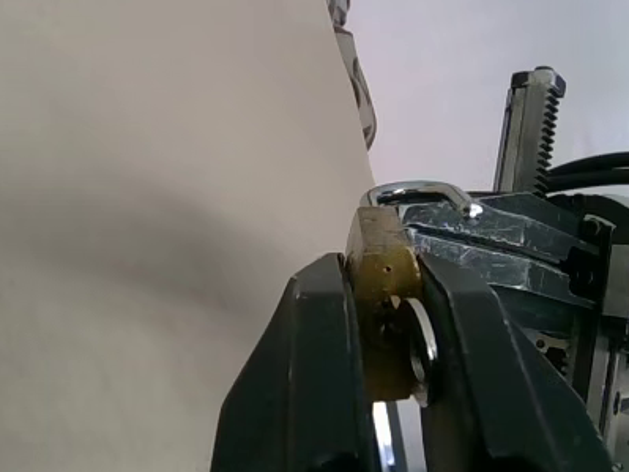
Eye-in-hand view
am i right that the spot at pixel (87, 307) is further from camera than the spot at pixel (197, 348)
(Y/N) N
does the spot at pixel (139, 365) sit closer to the lens than the spot at pixel (517, 349) does
(Y/N) N
Is the spot at pixel (18, 0) more distant from the camera than 14cm? (Y/N) Y
Answer this for the image: the spot at pixel (271, 182) closer to the camera than the spot at pixel (174, 370)? (Y/N) N
distance from the spot at pixel (139, 365) to the spot at pixel (197, 348)? It comes to 4.3cm.
